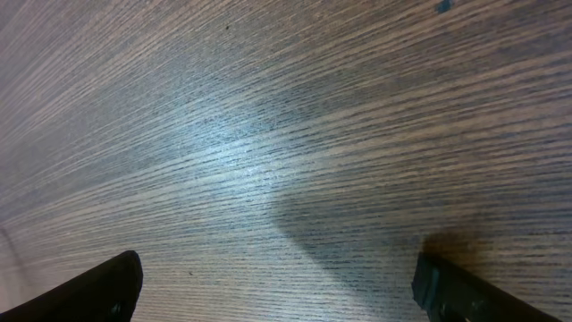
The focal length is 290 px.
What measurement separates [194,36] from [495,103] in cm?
12.2

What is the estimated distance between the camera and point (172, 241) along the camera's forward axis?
0.520 feet

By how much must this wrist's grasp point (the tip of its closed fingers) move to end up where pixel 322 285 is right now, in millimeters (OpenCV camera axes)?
(16, 16, 23)

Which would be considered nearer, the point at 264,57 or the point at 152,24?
the point at 264,57

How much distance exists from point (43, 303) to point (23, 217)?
0.252 m

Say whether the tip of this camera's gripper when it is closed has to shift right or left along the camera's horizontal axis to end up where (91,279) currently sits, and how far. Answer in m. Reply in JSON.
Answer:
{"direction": "left", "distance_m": 0.047}

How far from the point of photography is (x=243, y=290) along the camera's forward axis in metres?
0.138

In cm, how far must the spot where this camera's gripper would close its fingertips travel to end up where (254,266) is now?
4.3

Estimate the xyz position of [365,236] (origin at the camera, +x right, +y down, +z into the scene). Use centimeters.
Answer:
(3.0, 2.8, 10.7)

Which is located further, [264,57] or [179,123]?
[179,123]

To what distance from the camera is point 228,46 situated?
0.126 m

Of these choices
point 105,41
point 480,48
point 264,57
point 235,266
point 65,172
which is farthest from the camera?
point 65,172

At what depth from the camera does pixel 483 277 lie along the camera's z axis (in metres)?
0.091

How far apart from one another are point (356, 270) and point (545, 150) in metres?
0.071

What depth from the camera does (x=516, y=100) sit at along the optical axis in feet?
0.268

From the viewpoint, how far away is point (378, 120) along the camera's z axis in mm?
100

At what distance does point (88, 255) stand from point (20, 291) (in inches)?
5.36

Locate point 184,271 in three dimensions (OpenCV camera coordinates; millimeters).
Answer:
(-54, 60, 156)

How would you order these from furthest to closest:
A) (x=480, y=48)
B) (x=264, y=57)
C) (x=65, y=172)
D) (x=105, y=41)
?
1. (x=65, y=172)
2. (x=105, y=41)
3. (x=264, y=57)
4. (x=480, y=48)

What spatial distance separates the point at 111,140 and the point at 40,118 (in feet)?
0.283

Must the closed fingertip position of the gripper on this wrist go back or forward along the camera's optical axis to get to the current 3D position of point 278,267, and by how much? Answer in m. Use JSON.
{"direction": "forward", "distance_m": 0.032}

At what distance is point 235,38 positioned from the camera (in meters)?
0.123

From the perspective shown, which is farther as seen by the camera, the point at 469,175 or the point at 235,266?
the point at 235,266

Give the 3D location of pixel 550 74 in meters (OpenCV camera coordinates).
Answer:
(0.072, -0.023, 0.078)

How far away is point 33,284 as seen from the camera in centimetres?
25.2

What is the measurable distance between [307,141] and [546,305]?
0.089 m

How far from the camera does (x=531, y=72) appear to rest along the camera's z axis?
0.261ft
